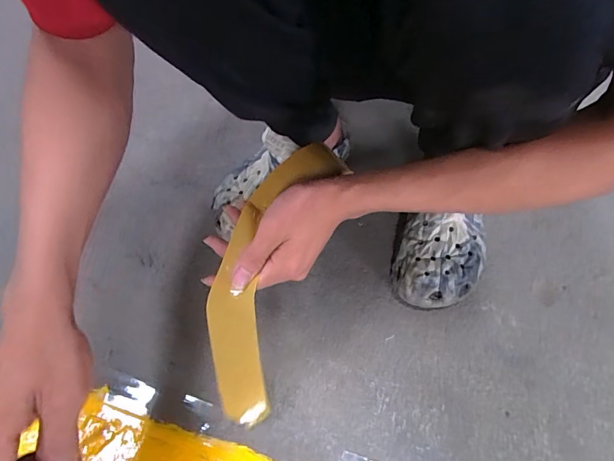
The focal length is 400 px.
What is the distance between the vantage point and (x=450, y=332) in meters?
0.489

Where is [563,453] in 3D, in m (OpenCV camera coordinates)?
(0.266, 0.231, 0.417)

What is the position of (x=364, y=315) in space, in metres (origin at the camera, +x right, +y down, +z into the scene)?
(0.071, 0.106, 0.499)

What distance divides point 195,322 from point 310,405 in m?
0.171

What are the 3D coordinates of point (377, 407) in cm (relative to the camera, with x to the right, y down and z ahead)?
(7.7, 19.4, 44.0)

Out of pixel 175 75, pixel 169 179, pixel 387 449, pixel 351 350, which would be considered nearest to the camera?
pixel 387 449

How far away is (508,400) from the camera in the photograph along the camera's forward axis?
0.446 metres

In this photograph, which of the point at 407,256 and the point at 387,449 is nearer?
the point at 387,449

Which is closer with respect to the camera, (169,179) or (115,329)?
(115,329)

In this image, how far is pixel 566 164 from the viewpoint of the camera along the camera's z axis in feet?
0.914

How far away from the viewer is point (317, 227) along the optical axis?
35.0 cm

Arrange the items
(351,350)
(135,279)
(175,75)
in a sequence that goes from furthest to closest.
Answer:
(175,75), (135,279), (351,350)

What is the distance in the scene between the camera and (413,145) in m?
0.682

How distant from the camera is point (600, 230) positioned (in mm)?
577

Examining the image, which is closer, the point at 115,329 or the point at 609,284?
the point at 115,329

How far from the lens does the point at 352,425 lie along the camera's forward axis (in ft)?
1.409

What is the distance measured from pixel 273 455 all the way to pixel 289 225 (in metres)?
0.247

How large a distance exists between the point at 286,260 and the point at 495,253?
349 millimetres

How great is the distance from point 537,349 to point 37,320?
50.9 cm

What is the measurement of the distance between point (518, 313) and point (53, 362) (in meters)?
0.493

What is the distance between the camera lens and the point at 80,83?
335 millimetres

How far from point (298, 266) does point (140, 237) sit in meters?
0.307

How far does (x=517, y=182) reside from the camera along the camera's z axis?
0.968 feet
